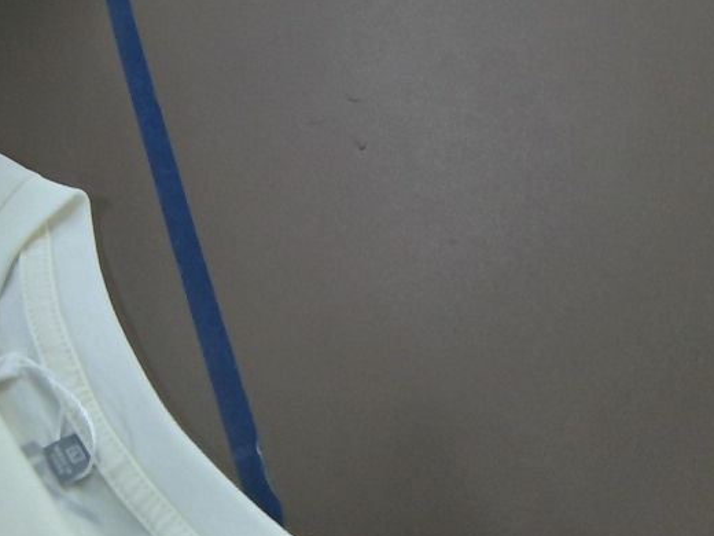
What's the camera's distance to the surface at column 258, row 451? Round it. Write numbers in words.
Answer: twenty centimetres
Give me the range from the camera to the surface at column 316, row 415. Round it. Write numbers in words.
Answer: twenty-one centimetres
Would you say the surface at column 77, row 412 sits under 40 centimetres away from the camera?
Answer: yes
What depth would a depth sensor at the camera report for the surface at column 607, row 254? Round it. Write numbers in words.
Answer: twenty-two centimetres
